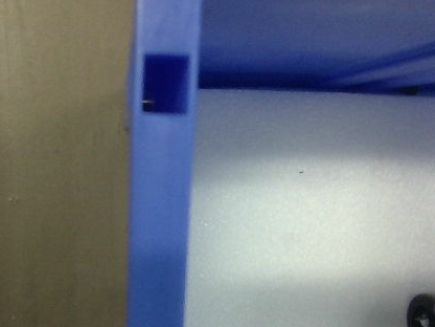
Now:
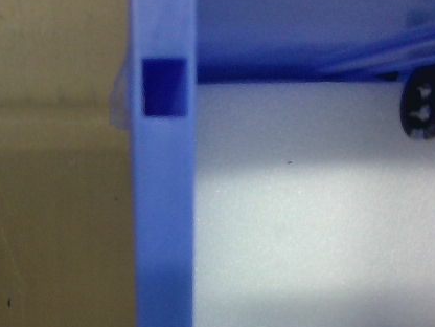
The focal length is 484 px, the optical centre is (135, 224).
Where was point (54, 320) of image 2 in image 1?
out of view
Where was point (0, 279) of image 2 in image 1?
out of view
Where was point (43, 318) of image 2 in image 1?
out of view
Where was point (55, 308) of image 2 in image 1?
out of view
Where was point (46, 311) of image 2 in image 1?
out of view
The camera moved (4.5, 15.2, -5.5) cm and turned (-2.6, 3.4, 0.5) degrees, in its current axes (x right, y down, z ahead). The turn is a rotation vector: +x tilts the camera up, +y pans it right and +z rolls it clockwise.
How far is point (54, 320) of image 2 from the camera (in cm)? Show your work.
In image 1: out of view, so can't triangulate
Depth by eye ~ 32.9 cm
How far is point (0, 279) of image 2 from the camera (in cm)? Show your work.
In image 1: out of view, so can't triangulate
Depth by eye ~ 31.9 cm
